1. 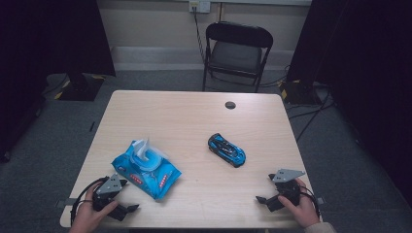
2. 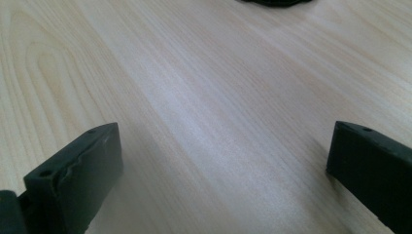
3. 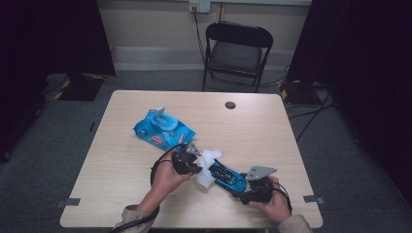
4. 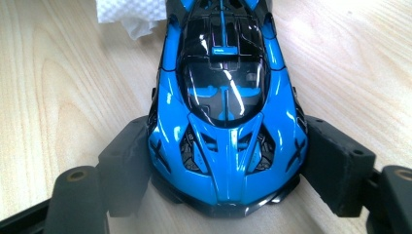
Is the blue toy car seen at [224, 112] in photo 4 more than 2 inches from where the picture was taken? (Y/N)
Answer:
Y.
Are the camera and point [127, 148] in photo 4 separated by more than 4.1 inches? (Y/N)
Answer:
N.
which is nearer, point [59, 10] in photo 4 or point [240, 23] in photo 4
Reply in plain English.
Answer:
Point [240, 23] in photo 4 is nearer the lens.
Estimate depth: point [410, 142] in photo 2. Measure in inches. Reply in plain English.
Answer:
Approximately 4.0 inches.
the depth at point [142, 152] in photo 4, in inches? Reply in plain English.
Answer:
Its depth is about 2.9 inches.
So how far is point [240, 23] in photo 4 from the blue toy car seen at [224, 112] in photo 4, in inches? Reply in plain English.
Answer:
roughly 1.7 inches
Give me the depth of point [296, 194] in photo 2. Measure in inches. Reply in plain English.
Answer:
3.6 inches, roughly.
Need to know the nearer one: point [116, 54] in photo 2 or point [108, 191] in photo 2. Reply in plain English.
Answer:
Point [108, 191] in photo 2 is in front.
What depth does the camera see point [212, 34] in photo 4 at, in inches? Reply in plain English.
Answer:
Close to 3.6 inches.
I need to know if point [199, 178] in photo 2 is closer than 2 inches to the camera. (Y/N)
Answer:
N.
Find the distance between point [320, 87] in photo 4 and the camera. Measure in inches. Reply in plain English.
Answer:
It's roughly 5.0 inches from the lens.
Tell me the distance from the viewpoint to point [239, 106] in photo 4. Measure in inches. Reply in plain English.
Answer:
Estimated at 3.2 inches.
